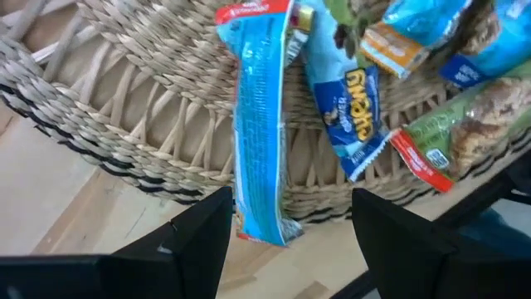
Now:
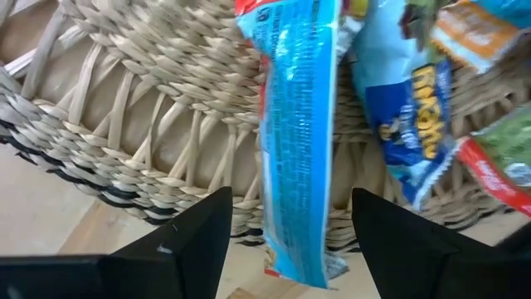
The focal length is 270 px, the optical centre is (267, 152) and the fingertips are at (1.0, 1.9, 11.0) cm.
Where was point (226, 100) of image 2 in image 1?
[208, 90]
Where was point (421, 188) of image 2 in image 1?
[359, 165]
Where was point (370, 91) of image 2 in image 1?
[317, 87]
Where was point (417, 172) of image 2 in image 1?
[353, 150]
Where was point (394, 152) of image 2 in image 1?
[335, 134]
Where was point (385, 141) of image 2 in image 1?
[328, 125]
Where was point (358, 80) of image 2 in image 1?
[309, 78]
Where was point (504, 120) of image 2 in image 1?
[426, 116]
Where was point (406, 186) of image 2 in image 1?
[346, 162]
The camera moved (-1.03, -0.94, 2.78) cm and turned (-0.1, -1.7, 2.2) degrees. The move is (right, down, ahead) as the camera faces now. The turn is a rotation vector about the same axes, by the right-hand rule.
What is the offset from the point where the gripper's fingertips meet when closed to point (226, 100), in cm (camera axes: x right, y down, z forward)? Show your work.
Match in image 1: (208, 90)
Lens distortion: small
Corrected for the turn = (208, 90) rotated by (0.1, 1.7, -2.2) degrees = (214, 92)
Shift in x = 214 - 226 = -12 px
Pixels from centre = 214 - 267 = -53 px
Depth = (focal length · move right - pixels from centre · move ahead) / shift = (270 · (-1.03) - (-53) · 2.78) / (-12) = (-278.1 - (-147.34)) / (-12) = -130.76 / (-12) = 10.9 cm
Right of the camera = (x - centre x) · depth / focal length = (226 - 267) · 10.9 / 270 = -1.7 cm
Down from the camera = (y - centre y) · depth / focal length = (100 - 152) · 10.9 / 270 = -2.1 cm
From the fingertips = (right, down, depth) - fingertips = (-1.7, -2.1, 10.9) - (1.0, 1.9, 11.0) = (-2.7, -4.0, -0.1) cm
Between the fingers? no
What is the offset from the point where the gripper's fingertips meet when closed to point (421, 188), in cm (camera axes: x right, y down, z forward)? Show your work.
Match in image 1: (359, 165)
Lens distortion: small
Corrected for the turn = (359, 165) rotated by (0.1, 1.7, -2.2) degrees = (368, 161)
Shift in x = 368 - 421 = -53 px
Pixels from centre = 368 - 267 = 101 px
Depth = (focal length · move right - pixels from centre · move ahead) / shift = (270 · (-1.03) - 101 · 2.78) / (-53) = (-278.1 - 280.78) / (-53) = -558.88 / (-53) = 10.5 cm
Right of the camera = (x - centre x) · depth / focal length = (421 - 267) · 10.5 / 270 = 6.0 cm
Down from the camera = (y - centre y) · depth / focal length = (188 - 152) · 10.5 / 270 = 1.4 cm
From the fingertips = (right, down, depth) - fingertips = (6.0, 1.4, 10.5) - (1.0, 1.9, 11.0) = (5.0, -0.5, -0.5) cm
Between the fingers? no
